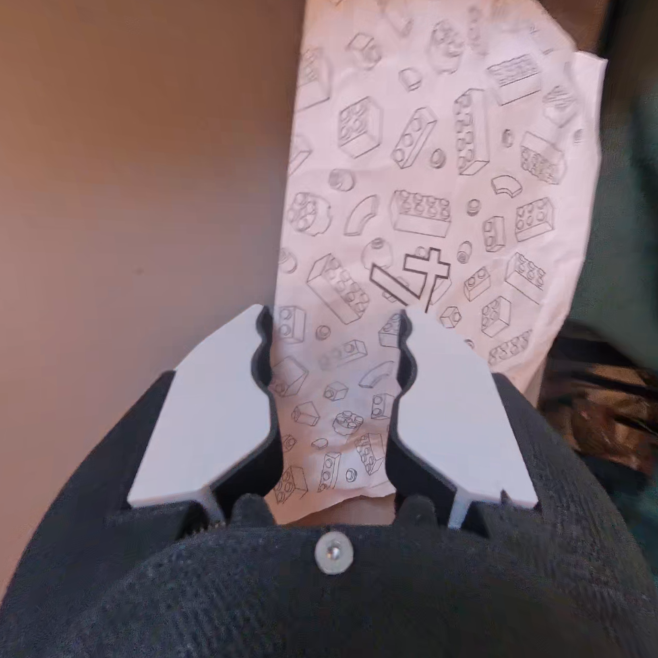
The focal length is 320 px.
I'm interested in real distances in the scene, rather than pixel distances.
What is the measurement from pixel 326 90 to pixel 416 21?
0.140 ft

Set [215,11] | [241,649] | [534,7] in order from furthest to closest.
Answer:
[534,7] > [215,11] > [241,649]

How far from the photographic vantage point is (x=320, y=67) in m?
0.112

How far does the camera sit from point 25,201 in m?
0.102

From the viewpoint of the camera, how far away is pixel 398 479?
0.244 ft

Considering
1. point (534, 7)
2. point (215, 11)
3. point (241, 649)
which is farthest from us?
point (534, 7)

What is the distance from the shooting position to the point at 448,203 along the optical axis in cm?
13.8

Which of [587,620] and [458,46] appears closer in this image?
[587,620]

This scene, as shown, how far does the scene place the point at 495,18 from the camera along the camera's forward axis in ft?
0.427

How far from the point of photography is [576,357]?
376mm

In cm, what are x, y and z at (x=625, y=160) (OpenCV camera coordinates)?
(22.8, -12.9, 24.5)

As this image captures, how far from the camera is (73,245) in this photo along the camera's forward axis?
109 millimetres

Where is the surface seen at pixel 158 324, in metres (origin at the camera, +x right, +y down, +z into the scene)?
(-0.065, -0.001, 0.126)

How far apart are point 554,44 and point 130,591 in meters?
0.232

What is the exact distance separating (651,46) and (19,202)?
1.233ft

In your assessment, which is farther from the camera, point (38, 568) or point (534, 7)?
point (534, 7)

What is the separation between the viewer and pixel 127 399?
0.124 metres

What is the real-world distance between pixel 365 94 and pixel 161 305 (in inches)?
4.25

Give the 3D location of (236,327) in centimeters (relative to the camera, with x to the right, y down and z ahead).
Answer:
(-3.1, 0.0, 11.0)

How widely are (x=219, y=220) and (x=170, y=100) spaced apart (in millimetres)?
42

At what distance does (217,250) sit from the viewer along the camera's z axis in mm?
132

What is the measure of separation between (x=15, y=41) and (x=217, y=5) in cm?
6.4

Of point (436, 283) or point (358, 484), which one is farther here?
point (358, 484)
